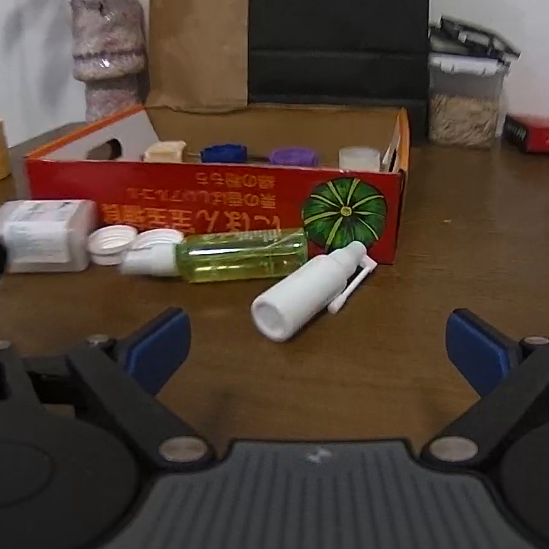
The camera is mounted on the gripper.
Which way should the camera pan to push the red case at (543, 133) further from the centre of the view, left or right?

left

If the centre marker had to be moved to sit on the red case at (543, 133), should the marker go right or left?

right

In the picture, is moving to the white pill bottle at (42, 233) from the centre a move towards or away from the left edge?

towards

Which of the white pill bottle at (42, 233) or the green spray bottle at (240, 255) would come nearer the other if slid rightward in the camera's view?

the white pill bottle

